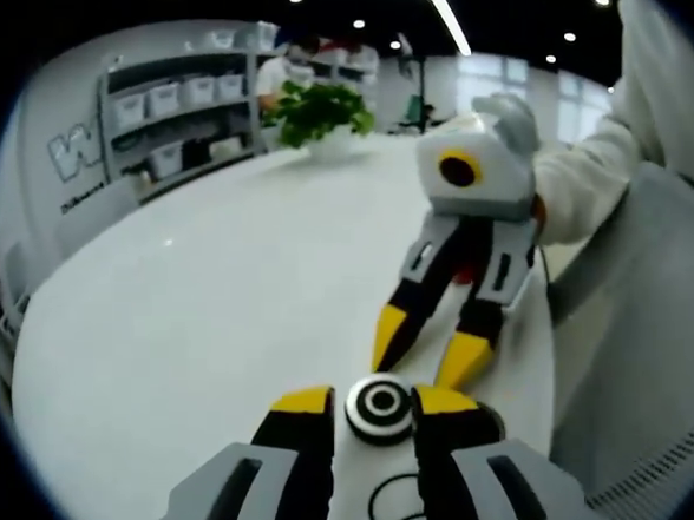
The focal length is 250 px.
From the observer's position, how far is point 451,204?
0.526 feet

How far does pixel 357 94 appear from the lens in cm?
66.7

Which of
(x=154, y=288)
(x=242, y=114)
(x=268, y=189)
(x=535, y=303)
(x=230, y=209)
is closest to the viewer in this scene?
(x=535, y=303)

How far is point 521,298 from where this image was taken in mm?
206

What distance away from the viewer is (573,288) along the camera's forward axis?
179 millimetres

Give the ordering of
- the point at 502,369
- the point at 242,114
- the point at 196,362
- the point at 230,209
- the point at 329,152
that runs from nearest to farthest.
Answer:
the point at 502,369
the point at 196,362
the point at 230,209
the point at 329,152
the point at 242,114

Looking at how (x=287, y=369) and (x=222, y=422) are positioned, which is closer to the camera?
(x=222, y=422)

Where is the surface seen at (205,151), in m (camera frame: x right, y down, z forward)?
(-1.284, -0.981, 1.858)

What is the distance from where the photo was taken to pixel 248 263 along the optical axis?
0.300 m

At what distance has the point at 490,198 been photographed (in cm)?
13.2

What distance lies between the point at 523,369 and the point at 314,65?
3.663 m

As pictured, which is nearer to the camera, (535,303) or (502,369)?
(502,369)

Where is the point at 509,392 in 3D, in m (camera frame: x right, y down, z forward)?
(0.112, 0.092, 0.131)

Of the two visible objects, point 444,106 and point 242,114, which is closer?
point 242,114

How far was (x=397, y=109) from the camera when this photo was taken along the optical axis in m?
4.044

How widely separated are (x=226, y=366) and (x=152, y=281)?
8.85 inches

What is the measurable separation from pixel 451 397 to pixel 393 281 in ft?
0.556

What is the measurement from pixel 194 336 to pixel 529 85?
219.22 inches

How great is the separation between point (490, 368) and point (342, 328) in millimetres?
123

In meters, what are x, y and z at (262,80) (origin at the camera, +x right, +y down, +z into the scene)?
(-0.576, -1.175, 1.273)

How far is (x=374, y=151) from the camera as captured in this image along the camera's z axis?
0.983 metres

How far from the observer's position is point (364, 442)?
12.0 centimetres

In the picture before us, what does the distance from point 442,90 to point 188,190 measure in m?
4.931
